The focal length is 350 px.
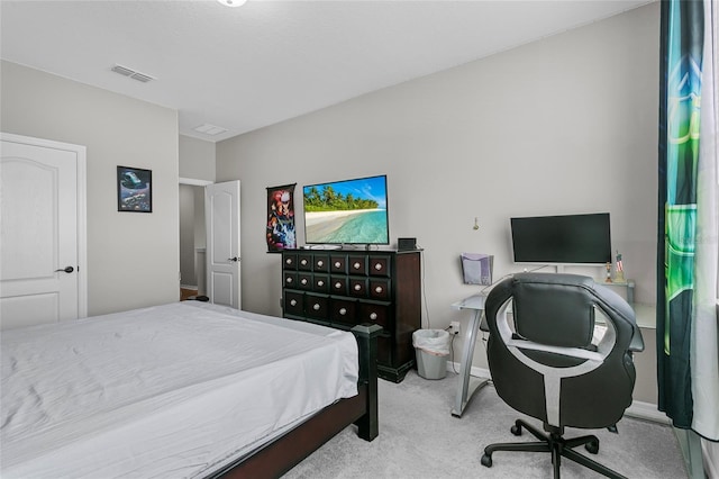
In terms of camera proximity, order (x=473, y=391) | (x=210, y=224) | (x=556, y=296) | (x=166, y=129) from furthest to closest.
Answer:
1. (x=210, y=224)
2. (x=166, y=129)
3. (x=473, y=391)
4. (x=556, y=296)

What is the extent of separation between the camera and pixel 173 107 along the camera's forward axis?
13.9ft

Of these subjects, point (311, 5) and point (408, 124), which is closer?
point (311, 5)

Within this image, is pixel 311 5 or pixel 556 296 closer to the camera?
pixel 556 296

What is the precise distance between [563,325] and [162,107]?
4.62 m

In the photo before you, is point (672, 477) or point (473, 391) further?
point (473, 391)

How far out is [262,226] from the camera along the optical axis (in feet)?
16.7

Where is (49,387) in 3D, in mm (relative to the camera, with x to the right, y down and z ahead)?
(-1230, 587, 1403)

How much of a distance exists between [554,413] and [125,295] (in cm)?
413

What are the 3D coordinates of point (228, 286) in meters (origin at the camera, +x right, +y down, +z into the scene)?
(-1.95, 0.70, 5.27)

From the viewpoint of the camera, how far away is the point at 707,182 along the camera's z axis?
1604mm

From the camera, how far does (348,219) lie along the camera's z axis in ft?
12.6

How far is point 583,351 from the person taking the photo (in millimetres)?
1566

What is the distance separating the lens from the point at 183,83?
3.60m

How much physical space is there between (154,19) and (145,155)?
1.90m

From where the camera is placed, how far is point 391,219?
12.2ft

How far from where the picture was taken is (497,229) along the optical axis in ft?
10.1

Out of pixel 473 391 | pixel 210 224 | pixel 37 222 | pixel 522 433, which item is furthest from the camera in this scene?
pixel 210 224

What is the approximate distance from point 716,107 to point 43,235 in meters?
4.93

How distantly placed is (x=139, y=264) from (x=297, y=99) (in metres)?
2.59

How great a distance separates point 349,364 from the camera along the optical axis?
192 cm

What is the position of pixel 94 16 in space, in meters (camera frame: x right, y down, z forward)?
(-1.89, -1.60, 2.53)

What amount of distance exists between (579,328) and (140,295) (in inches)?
167
